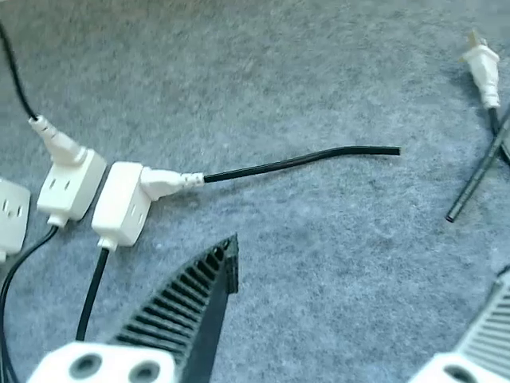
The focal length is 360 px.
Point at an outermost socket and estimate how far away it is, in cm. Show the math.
Pixel: (9, 211)
Opposite edges: (15, 183), (15, 253)
Span in the image = 253 - 183 = 70 px
Physical span ≈ 4.8 cm
Depth = focal length * physical span / span in the image = 360 * 4.8 / 70 = 24.7 cm
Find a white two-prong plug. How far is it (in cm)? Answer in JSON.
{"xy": [168, 182], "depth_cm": 23.2}
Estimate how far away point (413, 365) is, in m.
0.182
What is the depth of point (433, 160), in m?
0.225
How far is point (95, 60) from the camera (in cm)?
32.0
